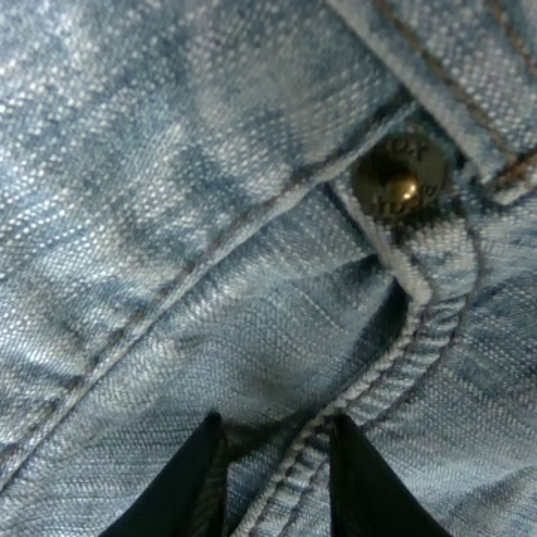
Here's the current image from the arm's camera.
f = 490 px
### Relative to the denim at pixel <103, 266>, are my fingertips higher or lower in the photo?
The fingertips are lower in the photo.

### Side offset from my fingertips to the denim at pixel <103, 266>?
For the denim at pixel <103, 266>: 0.028 metres left.

